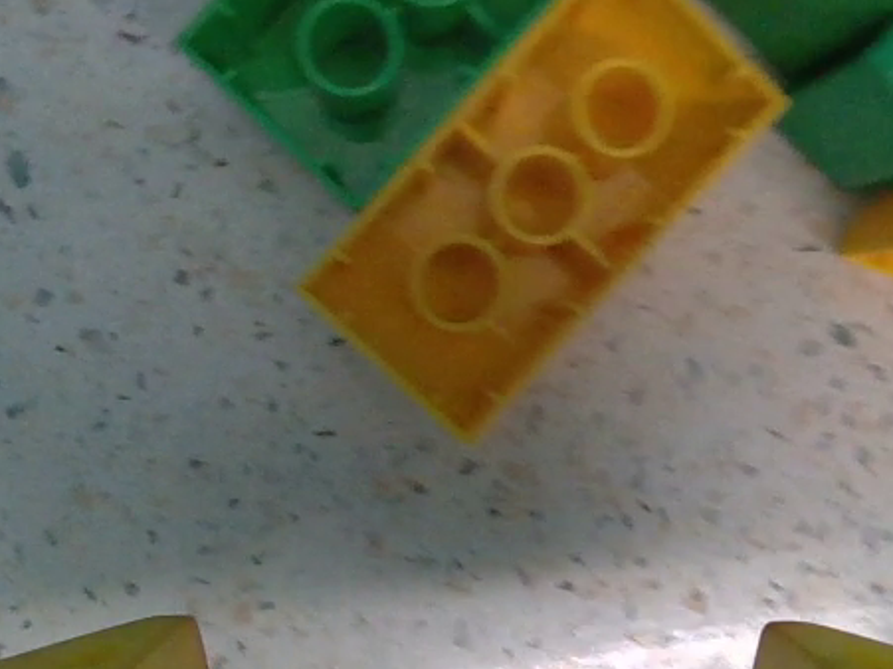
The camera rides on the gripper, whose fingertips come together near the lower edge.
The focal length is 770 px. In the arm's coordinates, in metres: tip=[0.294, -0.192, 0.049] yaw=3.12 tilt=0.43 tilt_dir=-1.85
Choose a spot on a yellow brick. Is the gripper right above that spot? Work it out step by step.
Yellow brick: pixel (541, 181)
Where the gripper would land: (453, 570)
Error right in the picture ≈ 0.011 m
Error up in the picture ≈ 0.060 m
Picture right, in the arm's axes = (cos(yaw), sin(yaw)) = (cos(3.12), sin(3.12)) = (-1.000, 0.022)
Picture up, in the arm's axes = (-sin(yaw), cos(yaw)) = (-0.022, -1.000)
Move = error right · picture right + error up · picture up = 0.011 · (-1.000, 0.022) + 0.060 · (-0.022, -1.000) = (-0.012, -0.060) m
New position = tip + move = (0.294, -0.192) + (-0.012, -0.060) = (0.282, -0.252) m
Distance to move = √((-0.012)² + (-0.060)²) = 0.061 m
Lined up (within 0.02 m)? 0.061 ≥ 0.02, so no
